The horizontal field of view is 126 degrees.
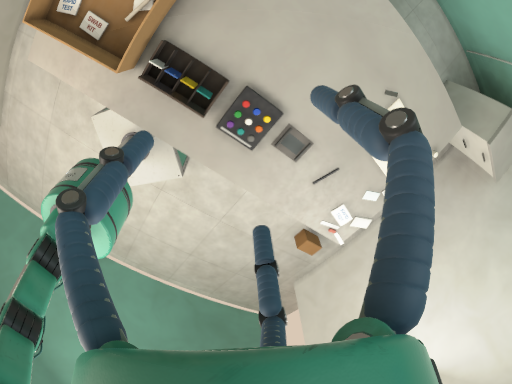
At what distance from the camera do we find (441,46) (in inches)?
46.77

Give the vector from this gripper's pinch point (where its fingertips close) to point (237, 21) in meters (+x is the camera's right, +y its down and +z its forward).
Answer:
(-0.047, -0.511, 0.425)

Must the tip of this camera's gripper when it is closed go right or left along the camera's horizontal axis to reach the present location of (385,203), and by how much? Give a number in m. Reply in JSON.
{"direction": "right", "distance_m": 0.046}

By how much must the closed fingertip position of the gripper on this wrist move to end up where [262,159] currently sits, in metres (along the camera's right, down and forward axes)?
(0.036, -0.103, 0.724)

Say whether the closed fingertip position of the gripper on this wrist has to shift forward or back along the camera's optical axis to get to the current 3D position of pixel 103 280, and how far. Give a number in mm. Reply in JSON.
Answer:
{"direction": "back", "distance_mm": 103}

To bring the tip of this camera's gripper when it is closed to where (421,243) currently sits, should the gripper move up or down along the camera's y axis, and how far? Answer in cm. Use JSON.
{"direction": "down", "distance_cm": 3.4}

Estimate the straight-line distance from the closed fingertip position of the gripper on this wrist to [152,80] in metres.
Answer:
0.673

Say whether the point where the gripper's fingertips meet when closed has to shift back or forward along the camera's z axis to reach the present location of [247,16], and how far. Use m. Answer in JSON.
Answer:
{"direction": "forward", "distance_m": 0.416}

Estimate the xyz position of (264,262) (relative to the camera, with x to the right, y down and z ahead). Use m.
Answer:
(0.007, 0.055, 0.175)

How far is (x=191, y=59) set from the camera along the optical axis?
645 mm

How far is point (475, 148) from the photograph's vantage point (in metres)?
1.148

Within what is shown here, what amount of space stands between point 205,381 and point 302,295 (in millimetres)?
2844

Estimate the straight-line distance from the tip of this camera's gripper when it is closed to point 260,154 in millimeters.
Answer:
722

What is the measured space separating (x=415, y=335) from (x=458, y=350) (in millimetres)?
405

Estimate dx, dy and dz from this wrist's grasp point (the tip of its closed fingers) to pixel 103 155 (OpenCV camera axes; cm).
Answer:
(-7.1, 0.2, -6.0)

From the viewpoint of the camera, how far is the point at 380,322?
37 millimetres

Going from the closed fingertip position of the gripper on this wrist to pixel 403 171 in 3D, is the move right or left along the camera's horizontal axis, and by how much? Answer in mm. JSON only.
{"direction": "right", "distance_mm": 52}

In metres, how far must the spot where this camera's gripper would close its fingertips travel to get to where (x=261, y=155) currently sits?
0.724

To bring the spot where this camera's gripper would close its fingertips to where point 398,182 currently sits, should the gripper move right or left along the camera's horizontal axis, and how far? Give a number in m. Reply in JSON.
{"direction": "right", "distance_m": 0.049}

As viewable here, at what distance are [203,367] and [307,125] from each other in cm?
86.1
